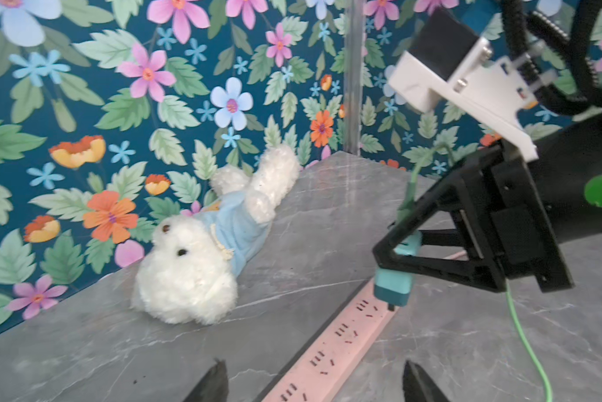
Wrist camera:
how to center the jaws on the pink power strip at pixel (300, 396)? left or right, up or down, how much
Left by 19 millimetres, down by 187 millimetres

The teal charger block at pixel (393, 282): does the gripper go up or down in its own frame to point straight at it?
Down

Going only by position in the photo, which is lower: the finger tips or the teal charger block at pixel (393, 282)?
The finger tips

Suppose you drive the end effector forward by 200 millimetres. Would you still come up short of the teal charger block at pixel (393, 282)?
No

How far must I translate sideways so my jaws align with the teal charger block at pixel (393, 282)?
Right by 55 millimetres

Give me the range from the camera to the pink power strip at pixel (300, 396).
Approximately 282 millimetres

